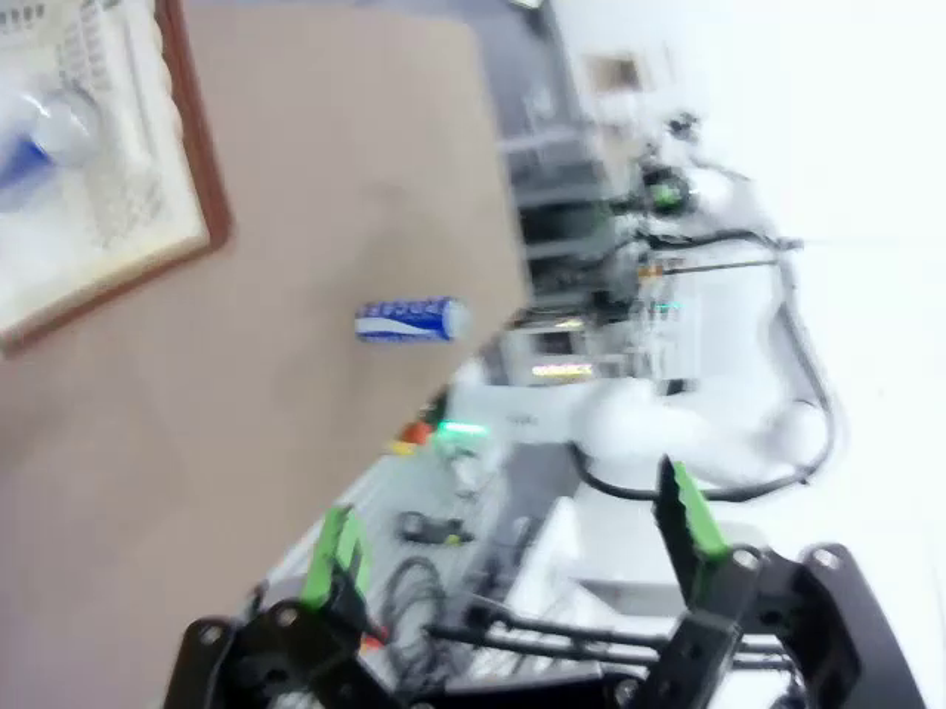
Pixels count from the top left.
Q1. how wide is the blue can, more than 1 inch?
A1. yes

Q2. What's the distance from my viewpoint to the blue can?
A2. 23.6 inches

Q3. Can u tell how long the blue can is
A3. 5.5 inches

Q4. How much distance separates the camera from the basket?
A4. 10.6 inches

